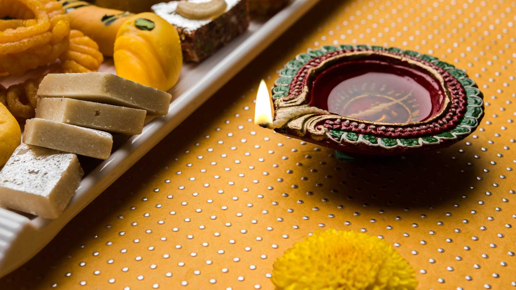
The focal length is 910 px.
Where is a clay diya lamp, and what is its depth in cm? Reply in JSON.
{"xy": [373, 100], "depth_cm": 39.1}
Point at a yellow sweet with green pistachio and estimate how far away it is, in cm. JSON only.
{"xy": [148, 51], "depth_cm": 40.8}
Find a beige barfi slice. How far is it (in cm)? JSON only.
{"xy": [105, 91], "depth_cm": 36.5}
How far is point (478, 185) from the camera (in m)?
0.38
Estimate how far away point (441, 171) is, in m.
0.38
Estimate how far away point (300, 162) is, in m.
0.39
